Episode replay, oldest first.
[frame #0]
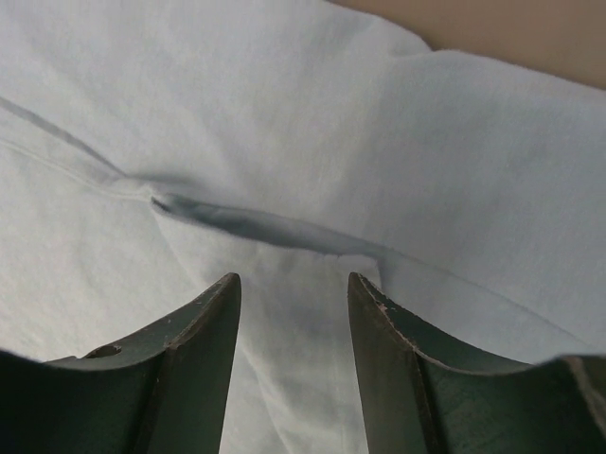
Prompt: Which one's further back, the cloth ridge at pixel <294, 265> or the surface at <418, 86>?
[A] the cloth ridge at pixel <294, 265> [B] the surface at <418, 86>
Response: [A] the cloth ridge at pixel <294, 265>

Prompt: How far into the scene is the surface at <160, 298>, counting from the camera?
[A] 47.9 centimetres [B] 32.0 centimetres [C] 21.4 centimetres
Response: [C] 21.4 centimetres

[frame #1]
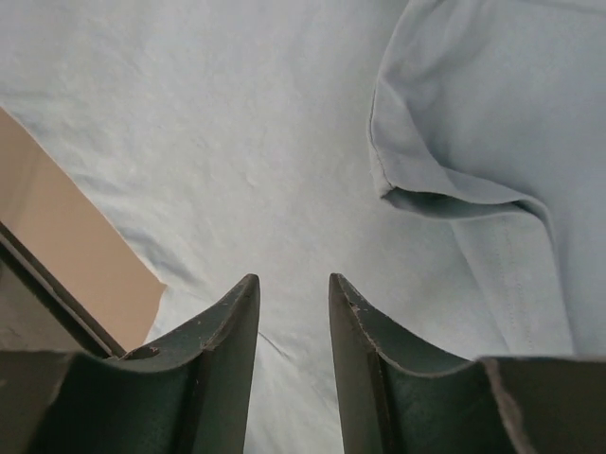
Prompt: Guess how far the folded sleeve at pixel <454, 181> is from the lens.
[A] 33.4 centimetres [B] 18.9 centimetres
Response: [B] 18.9 centimetres

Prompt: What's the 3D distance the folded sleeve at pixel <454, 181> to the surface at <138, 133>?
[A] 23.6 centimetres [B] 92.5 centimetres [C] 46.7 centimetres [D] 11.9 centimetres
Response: [A] 23.6 centimetres

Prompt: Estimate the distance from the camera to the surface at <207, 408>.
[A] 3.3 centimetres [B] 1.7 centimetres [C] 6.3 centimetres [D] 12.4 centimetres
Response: [C] 6.3 centimetres

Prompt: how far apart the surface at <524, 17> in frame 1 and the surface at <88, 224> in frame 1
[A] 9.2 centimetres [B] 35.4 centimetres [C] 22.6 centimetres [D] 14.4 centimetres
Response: [B] 35.4 centimetres

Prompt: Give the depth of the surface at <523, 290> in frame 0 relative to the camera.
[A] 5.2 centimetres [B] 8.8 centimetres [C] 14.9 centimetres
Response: [C] 14.9 centimetres

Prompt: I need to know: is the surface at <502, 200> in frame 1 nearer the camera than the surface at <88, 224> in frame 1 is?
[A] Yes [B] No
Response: [A] Yes

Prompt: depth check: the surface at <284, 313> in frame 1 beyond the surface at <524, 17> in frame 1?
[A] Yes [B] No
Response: [A] Yes

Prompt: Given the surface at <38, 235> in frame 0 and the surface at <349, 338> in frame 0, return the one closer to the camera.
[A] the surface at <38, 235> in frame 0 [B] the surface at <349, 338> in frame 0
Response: [B] the surface at <349, 338> in frame 0

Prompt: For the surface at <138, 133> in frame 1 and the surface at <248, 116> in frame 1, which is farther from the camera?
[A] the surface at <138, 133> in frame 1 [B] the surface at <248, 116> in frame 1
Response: [A] the surface at <138, 133> in frame 1

